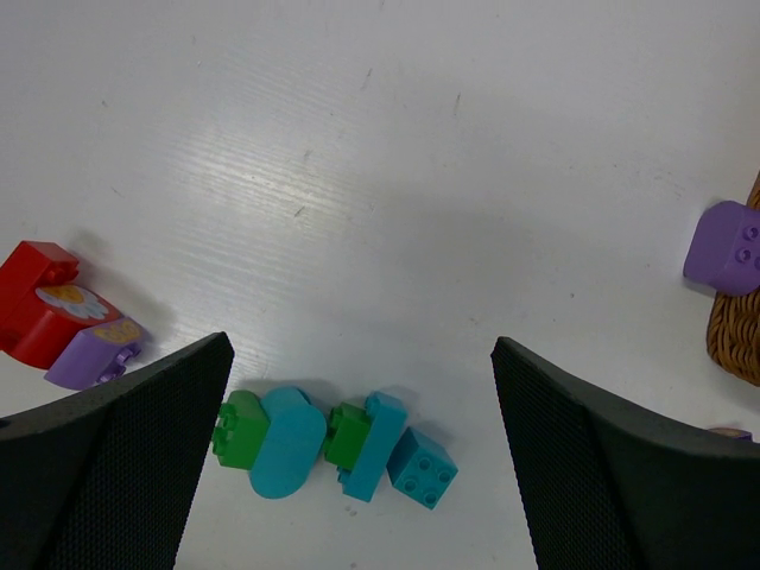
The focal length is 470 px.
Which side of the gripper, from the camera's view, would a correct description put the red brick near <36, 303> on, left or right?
left
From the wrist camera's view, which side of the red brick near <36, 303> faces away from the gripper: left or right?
left
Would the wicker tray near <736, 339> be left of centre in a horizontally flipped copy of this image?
yes
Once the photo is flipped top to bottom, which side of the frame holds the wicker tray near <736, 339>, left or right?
right
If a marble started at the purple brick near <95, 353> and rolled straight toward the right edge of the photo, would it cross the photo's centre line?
yes
